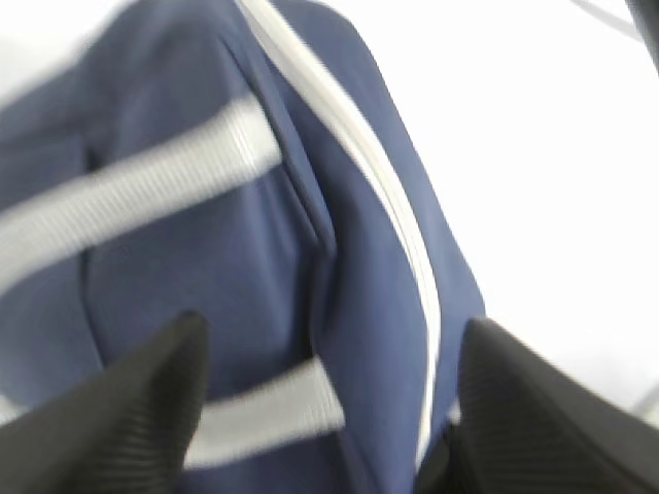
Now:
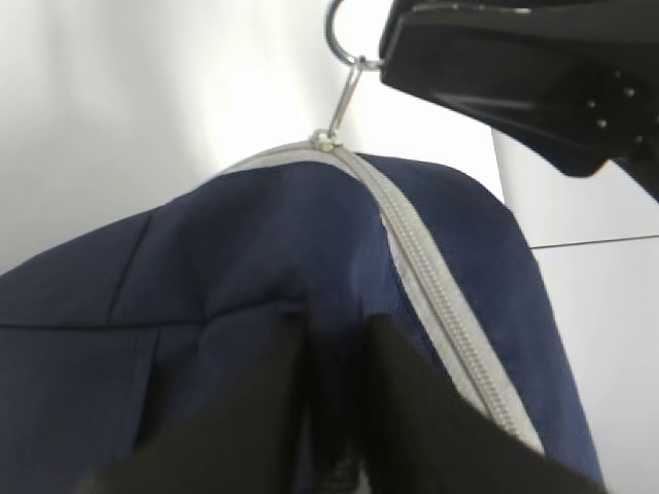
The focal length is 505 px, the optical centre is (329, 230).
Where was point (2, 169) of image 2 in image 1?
out of view
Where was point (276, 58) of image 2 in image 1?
out of view
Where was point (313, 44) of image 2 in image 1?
out of view
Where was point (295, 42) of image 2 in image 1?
out of view
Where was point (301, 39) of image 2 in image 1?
out of view
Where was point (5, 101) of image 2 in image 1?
out of view
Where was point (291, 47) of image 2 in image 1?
out of view
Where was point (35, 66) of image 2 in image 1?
out of view
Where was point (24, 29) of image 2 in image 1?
out of view
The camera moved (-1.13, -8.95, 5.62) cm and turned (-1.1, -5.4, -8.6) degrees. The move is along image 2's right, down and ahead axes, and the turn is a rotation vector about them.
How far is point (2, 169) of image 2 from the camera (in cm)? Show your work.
Same point in image 1: out of view, so can't triangulate
Depth by eye ≈ 22.0 cm
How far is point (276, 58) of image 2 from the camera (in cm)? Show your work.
Same point in image 1: out of view, so can't triangulate
Depth by eye ≈ 35.5 cm
